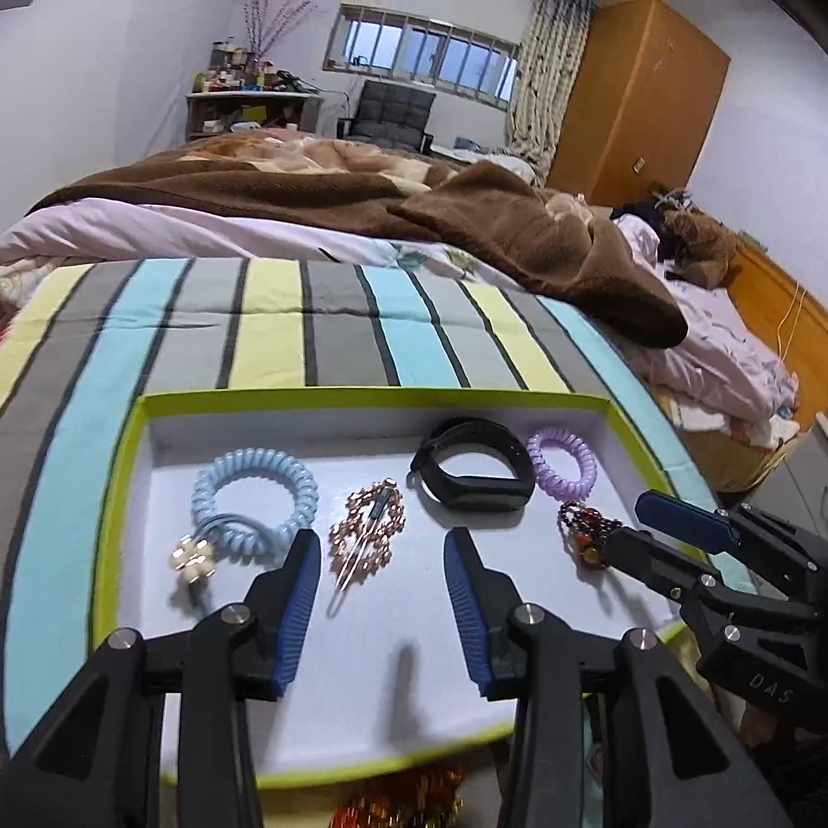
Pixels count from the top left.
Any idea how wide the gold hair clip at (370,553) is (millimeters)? 25 millimeters
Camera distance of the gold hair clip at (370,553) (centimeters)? 16.2 centimeters
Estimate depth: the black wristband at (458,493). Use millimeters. 177 millimeters
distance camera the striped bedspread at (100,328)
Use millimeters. 217 millimeters
